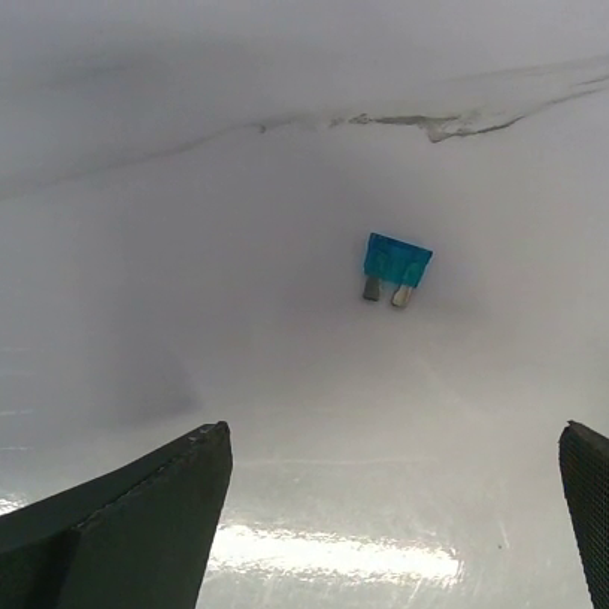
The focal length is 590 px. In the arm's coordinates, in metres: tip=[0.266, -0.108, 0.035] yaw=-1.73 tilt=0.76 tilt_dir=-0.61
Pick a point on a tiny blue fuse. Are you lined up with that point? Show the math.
Tiny blue fuse: pixel (396, 261)
Going straight down, the gripper lands at: (336, 402)
Error right in the picture ≈ 0.018 m
Error up in the picture ≈ 0.042 m
Picture right, in the arm's axes = (cos(yaw), sin(yaw)) = (cos(-1.73), sin(-1.73)) = (-0.159, -0.987)
Picture up, in the arm's axes = (-sin(yaw), cos(yaw)) = (0.987, -0.159)
Move = error right * picture right + error up * picture up = 0.018 * (-0.159, -0.987) + 0.042 * (0.987, -0.159) = (0.039, -0.024) m
Target = tip + move = (0.266, -0.108) + (0.039, -0.024) = (0.305, -0.132) m
Distance to move = sqrt(0.039^2 + (-0.024)^2) = 0.046 m
Lined up (within 0.02 m)? 0.046 >= 0.02, so no
